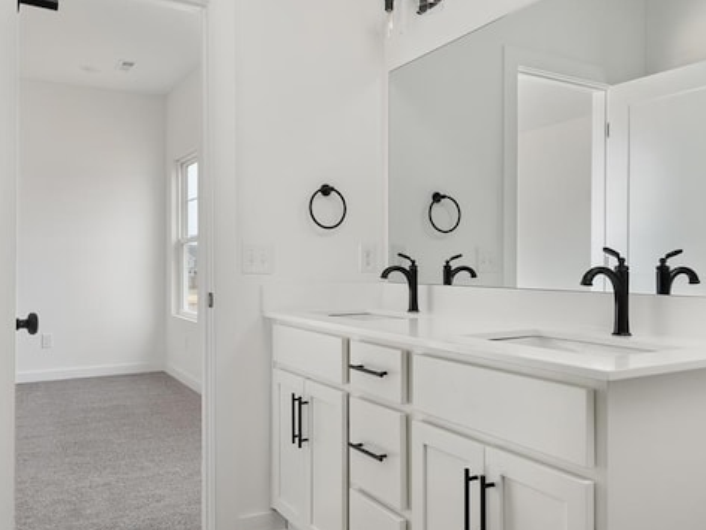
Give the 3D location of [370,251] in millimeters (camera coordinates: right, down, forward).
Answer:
(77, -58, 2690)

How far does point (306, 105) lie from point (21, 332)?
419 cm

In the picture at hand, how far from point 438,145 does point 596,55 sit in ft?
2.50

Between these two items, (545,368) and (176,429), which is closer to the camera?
(545,368)

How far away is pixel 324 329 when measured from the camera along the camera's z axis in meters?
2.00

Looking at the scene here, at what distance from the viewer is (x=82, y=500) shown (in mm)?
2742

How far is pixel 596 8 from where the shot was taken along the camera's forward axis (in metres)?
1.77

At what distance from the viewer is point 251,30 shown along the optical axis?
95.9 inches

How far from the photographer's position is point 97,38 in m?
4.48

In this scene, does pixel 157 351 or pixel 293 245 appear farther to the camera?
pixel 157 351

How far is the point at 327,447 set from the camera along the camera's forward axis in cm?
200

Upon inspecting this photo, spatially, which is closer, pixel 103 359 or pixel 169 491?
pixel 169 491

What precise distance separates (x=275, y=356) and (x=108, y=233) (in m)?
3.96

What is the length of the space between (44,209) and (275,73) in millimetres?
3880

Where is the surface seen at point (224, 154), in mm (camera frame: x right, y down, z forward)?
(-487, -419, 2365)

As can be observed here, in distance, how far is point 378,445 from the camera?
1.75m

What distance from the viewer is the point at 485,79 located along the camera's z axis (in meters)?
2.22

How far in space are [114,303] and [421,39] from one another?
429cm

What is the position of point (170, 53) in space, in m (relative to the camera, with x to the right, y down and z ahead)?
(-1.39, -1.62, 4.78)

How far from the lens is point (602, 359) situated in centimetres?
122

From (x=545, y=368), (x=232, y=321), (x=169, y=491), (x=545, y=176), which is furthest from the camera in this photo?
(x=169, y=491)

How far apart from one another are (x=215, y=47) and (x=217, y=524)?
1.78m

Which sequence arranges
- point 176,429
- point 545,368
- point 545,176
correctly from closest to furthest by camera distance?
1. point 545,368
2. point 545,176
3. point 176,429
